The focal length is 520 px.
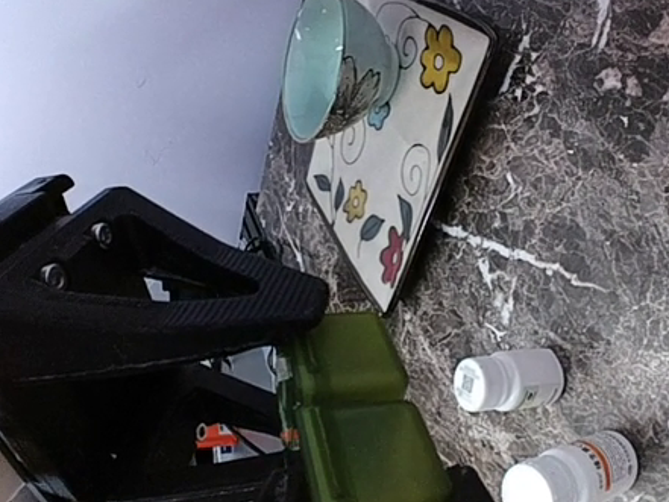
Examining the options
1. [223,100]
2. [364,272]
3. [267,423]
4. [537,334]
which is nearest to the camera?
[267,423]

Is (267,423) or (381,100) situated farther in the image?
(381,100)

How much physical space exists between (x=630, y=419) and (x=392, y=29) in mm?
317

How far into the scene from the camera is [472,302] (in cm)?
30.5

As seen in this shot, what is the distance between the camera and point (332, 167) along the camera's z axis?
47.2 centimetres

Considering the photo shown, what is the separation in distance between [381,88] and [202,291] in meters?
0.26

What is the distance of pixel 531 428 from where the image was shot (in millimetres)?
253

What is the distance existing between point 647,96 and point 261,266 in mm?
182

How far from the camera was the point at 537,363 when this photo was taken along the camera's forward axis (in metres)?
0.23

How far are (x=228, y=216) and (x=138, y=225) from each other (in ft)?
2.22

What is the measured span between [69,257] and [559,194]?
0.22 metres

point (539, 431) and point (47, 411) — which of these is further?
point (539, 431)

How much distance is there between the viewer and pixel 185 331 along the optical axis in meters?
0.10

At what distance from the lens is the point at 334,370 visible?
4.03 inches

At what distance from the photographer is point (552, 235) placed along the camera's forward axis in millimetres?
246

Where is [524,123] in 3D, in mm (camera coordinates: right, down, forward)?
(103, -69, 264)

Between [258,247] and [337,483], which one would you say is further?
[258,247]

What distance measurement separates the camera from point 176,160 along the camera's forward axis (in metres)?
0.72

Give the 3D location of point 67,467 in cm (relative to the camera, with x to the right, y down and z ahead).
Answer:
(-7.3, 5.9, 12.1)

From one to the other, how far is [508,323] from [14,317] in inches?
9.61

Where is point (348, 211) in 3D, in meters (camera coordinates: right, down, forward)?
(0.012, -0.033, 0.438)

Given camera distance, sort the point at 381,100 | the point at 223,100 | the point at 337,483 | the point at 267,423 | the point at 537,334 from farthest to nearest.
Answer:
the point at 223,100 > the point at 381,100 > the point at 537,334 > the point at 267,423 > the point at 337,483

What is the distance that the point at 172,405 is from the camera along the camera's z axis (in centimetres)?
15.6
